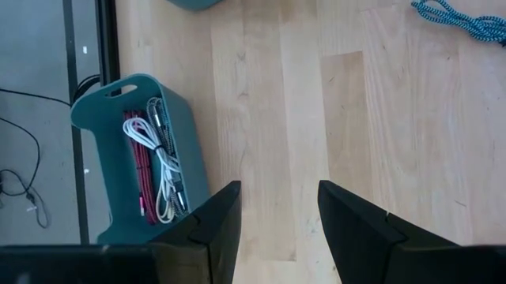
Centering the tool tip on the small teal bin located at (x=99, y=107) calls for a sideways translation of 9in left.
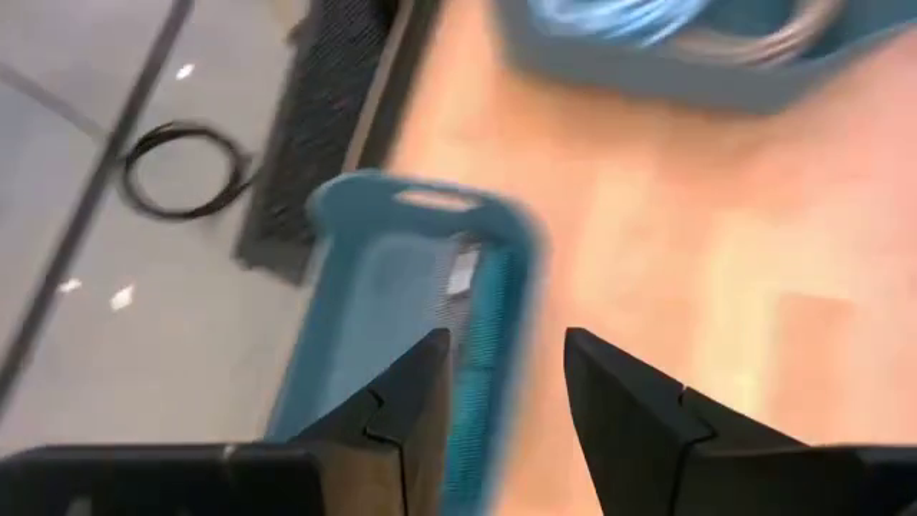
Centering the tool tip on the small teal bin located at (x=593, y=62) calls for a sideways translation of 3in right.
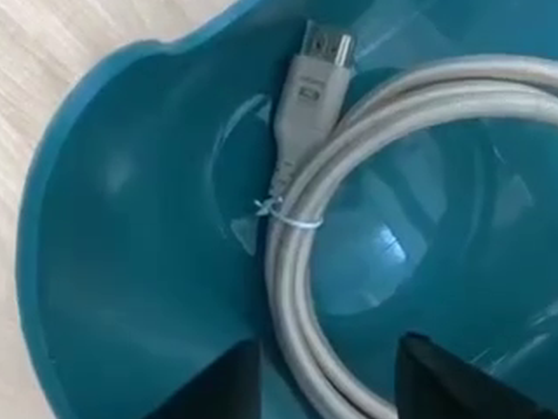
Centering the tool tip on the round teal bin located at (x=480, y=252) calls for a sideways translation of 3in right.
